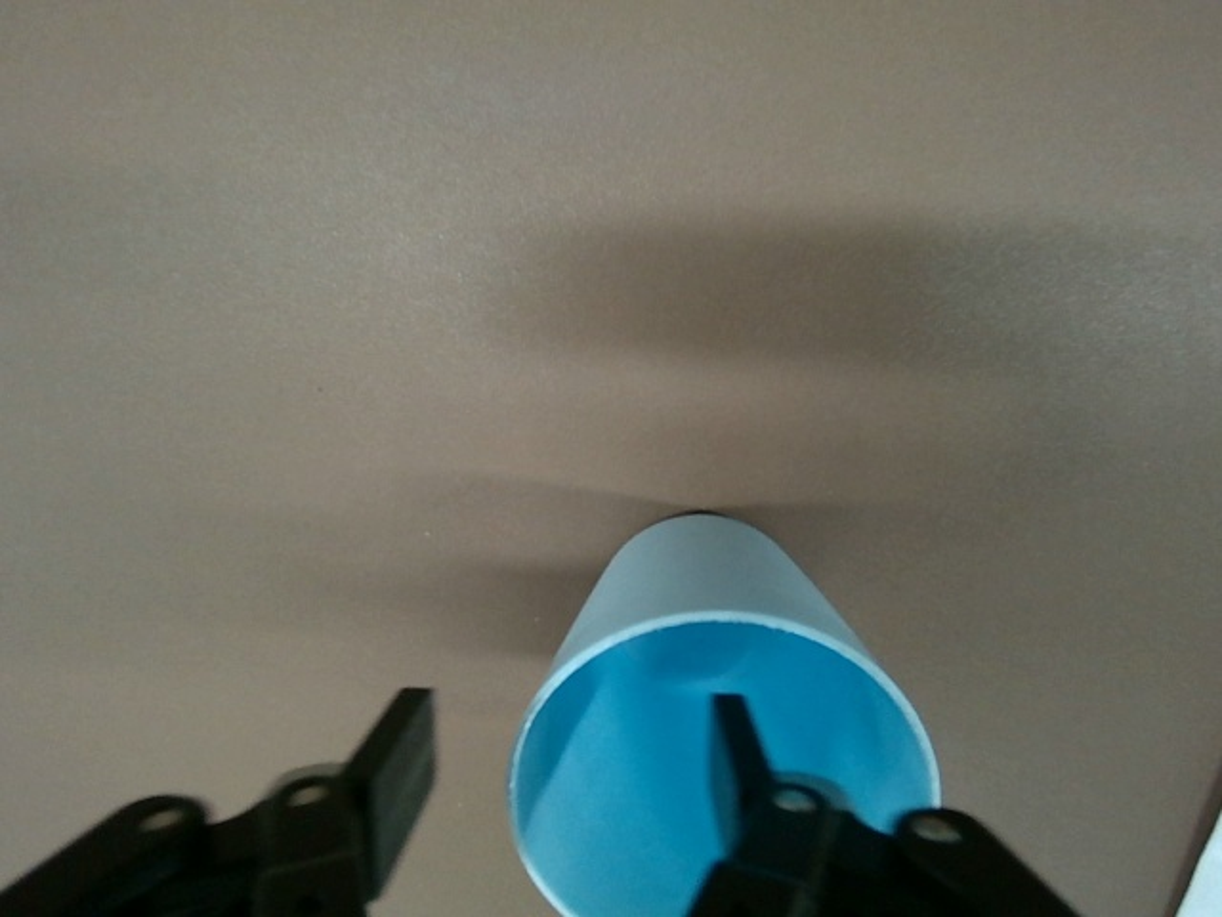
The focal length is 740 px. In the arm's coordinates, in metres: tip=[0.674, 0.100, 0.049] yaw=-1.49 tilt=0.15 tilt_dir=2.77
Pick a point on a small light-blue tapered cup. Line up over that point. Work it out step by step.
Small light-blue tapered cup: pixel (701, 612)
Where the gripper would land: (570, 746)
Error right in the image ≈ 0.028 m
Error up in the image ≈ 0.046 m
Image right, in the arm's axes = (cos(yaw), sin(yaw)) = (cos(-1.49), sin(-1.49)) = (0.081, -0.997)
Image up, in the arm's axes = (-sin(yaw), cos(yaw)) = (0.997, 0.081)
Move = error right · image right + error up · image up = 0.028 · (0.081, -0.997) + 0.046 · (0.997, 0.081) = (0.048, -0.024) m
New position = tip + move = (0.674, 0.100) + (0.048, -0.024) = (0.722, 0.076) m
Length of the move = √(0.048² + (-0.024)²) = 0.054 m
Lined up before moving (within 0.02 m)? 0.054 ≥ 0.02, so no
